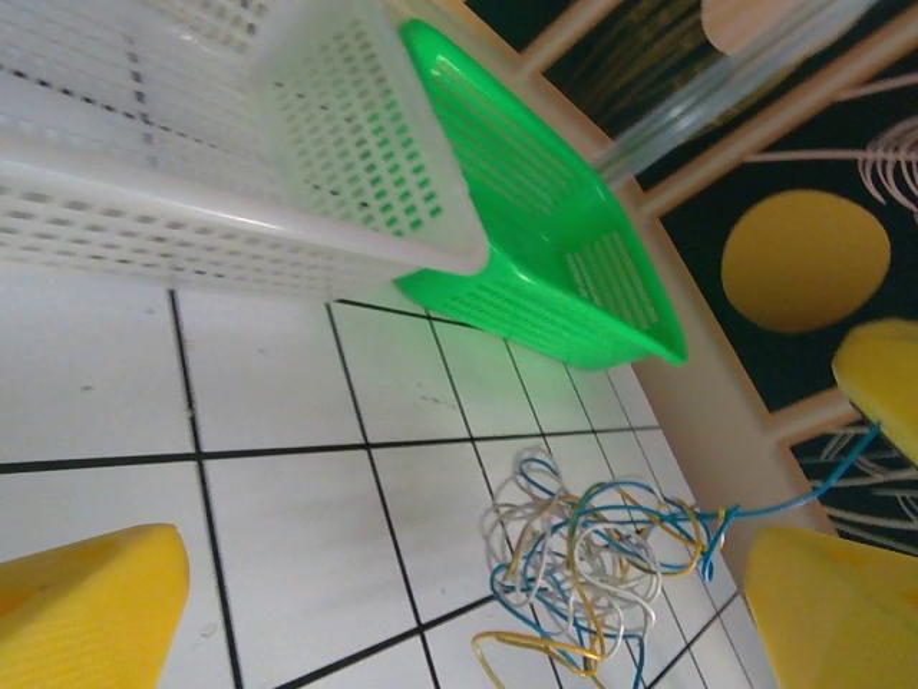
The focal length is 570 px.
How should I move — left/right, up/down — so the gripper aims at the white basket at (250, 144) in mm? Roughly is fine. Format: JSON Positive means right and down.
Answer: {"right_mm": -138, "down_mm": -27}
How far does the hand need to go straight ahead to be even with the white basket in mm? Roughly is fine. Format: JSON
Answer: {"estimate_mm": 321}
